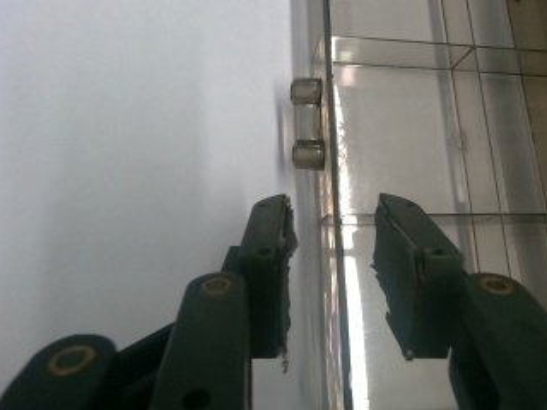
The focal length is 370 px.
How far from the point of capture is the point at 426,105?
16.1 centimetres

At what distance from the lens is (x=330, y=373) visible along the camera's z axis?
13.7 cm

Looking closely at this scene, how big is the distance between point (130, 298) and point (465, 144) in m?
0.151

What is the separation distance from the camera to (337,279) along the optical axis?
0.471 feet

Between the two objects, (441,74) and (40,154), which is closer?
(40,154)

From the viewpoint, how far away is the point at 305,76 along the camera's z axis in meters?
0.159

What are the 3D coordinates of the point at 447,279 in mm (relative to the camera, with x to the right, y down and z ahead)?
(33, 14, 69)

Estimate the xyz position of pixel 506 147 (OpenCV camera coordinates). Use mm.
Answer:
(106, -26, 160)

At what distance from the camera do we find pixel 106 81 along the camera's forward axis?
15.1 cm

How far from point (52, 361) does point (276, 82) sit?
0.130m

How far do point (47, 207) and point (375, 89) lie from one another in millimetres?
138

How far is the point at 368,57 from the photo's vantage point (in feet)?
0.533

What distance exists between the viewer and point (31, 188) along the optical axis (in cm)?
14.1

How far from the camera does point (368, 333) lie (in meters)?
0.141

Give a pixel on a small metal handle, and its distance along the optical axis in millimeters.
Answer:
(308,123), 142 millimeters
